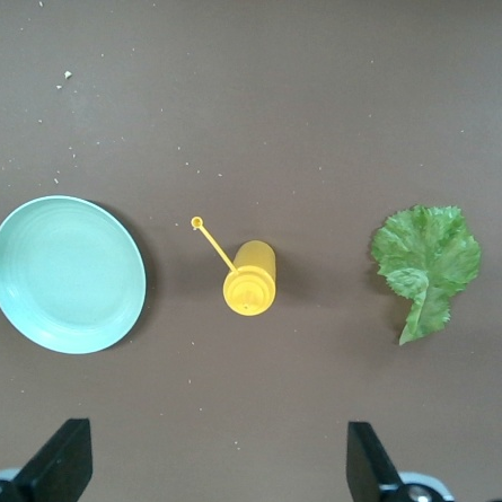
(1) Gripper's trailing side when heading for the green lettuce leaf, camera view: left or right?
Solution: Left
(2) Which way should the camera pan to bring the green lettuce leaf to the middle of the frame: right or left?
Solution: Right
